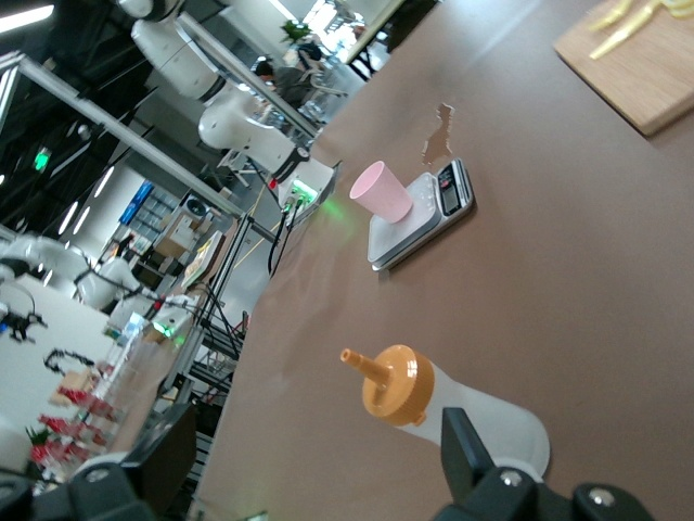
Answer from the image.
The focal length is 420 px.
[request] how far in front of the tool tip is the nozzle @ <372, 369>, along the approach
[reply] 4.7 inches
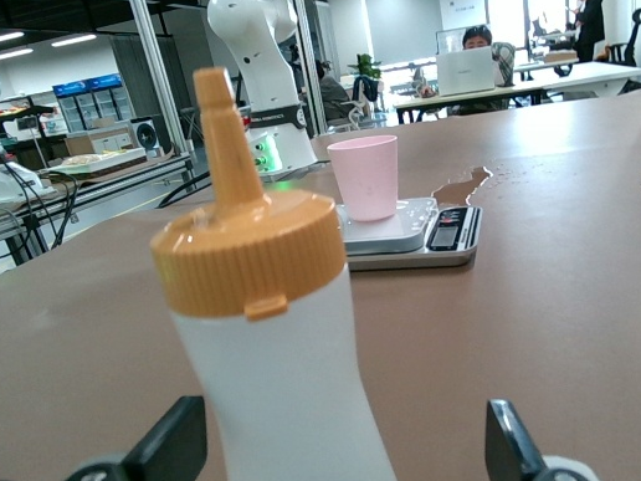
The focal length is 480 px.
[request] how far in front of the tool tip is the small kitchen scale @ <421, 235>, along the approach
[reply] 12.7 inches
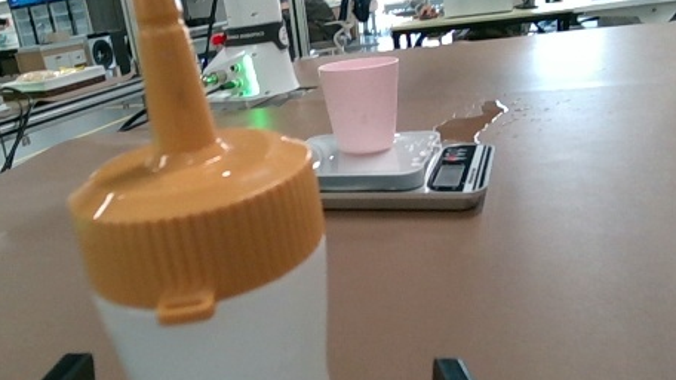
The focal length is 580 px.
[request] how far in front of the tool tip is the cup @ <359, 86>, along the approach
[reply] 14.5 inches
